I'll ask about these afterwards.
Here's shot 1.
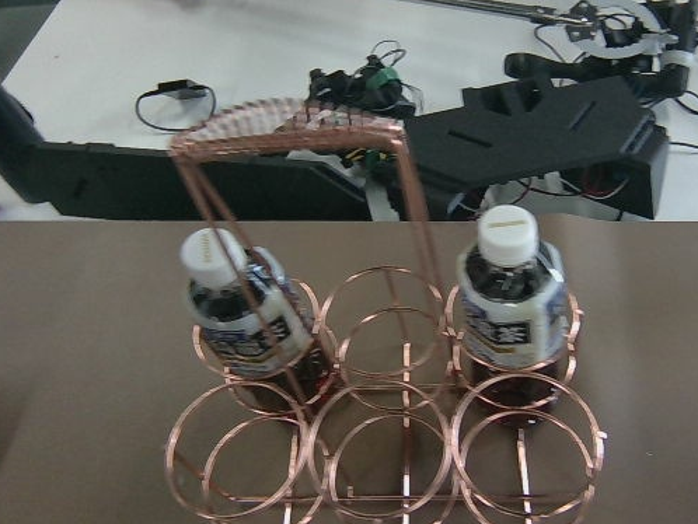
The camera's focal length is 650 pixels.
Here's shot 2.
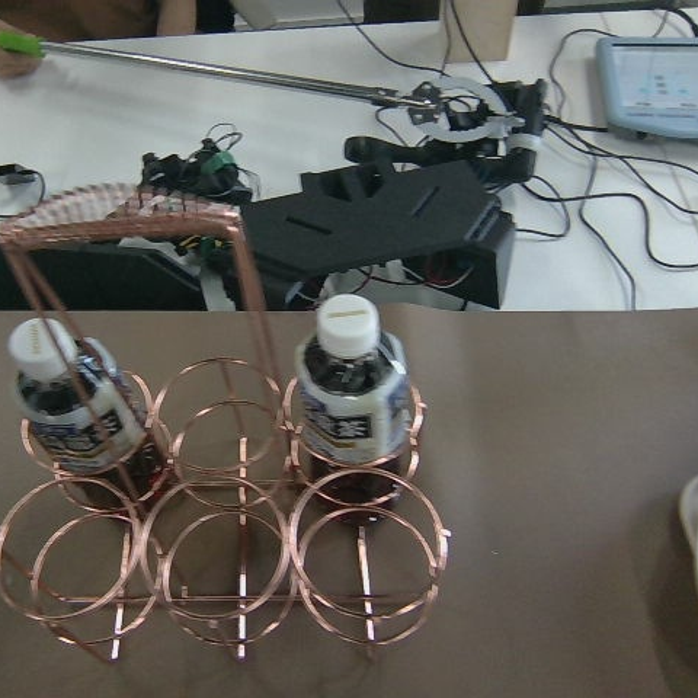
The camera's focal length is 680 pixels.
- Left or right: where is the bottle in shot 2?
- left
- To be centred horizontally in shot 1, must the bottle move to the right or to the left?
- right
